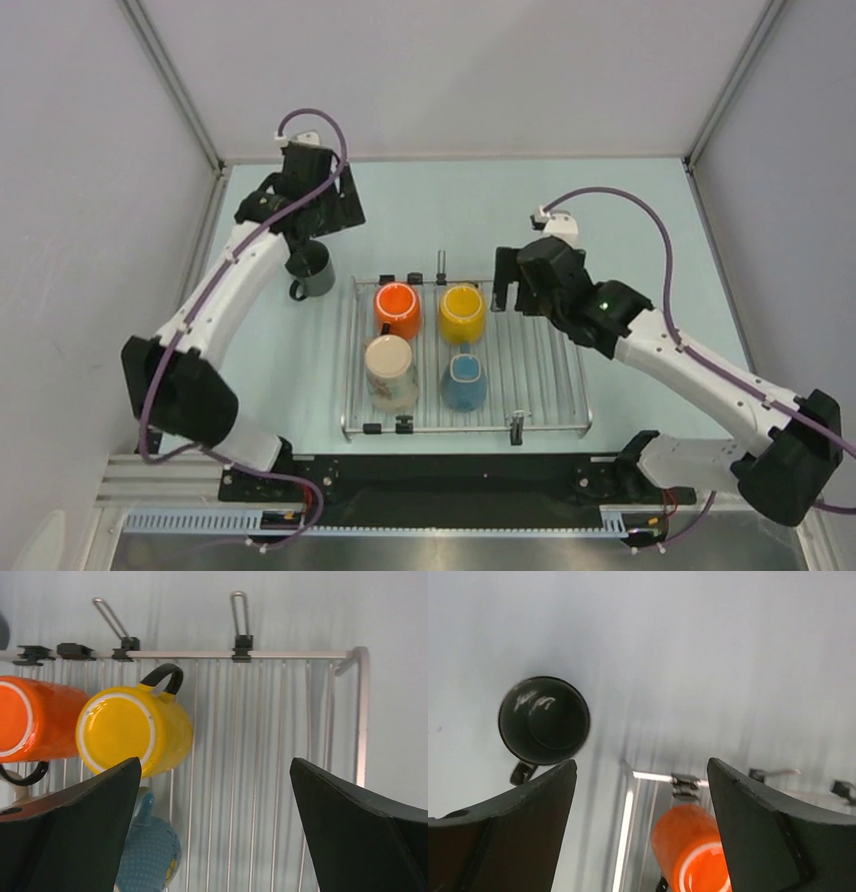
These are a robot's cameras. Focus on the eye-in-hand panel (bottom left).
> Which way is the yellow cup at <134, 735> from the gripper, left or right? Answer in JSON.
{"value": "left"}
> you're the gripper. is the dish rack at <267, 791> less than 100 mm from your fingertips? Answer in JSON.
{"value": false}
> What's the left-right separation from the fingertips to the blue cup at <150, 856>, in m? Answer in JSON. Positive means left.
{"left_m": 0.060}
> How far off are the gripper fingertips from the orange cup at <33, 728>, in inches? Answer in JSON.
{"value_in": 7.3}
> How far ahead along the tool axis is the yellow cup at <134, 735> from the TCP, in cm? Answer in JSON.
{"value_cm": 5.3}
